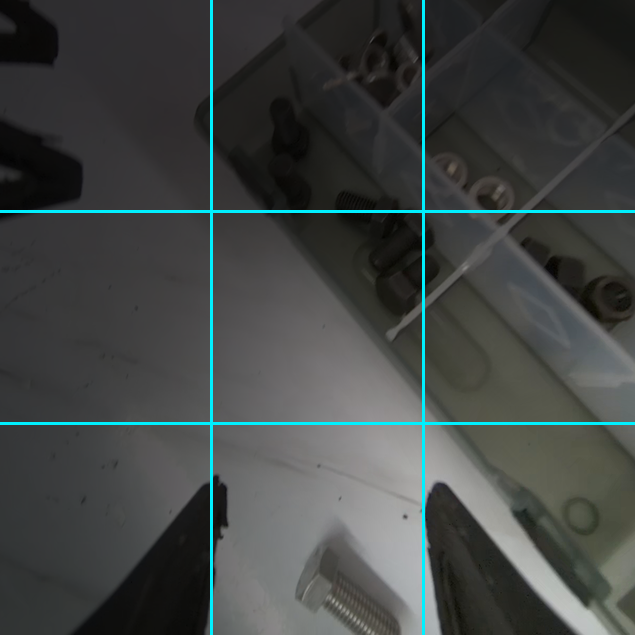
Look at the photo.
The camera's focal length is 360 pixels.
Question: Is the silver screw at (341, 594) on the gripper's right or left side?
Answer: right

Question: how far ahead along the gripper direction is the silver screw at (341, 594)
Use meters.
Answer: 0.03

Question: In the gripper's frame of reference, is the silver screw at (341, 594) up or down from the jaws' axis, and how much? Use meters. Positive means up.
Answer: -0.10

